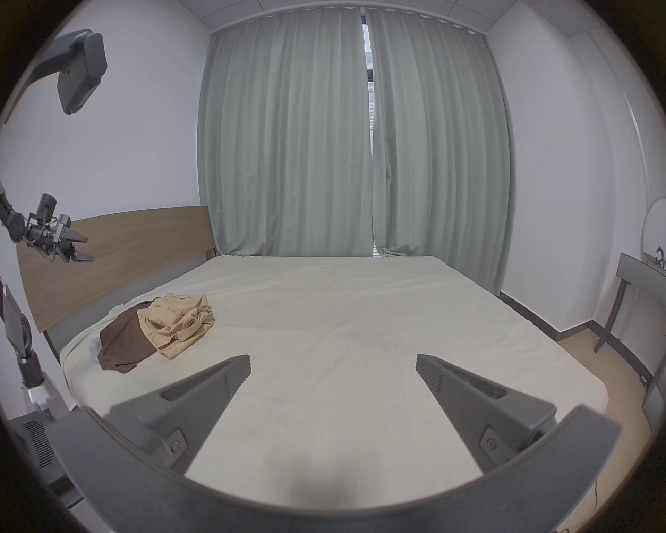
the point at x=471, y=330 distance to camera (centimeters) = 49.5
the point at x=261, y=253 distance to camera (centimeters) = 151.4
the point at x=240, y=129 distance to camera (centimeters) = 118.7
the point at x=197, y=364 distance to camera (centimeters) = 38.9
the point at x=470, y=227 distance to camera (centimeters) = 127.6
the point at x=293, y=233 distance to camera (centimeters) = 147.4
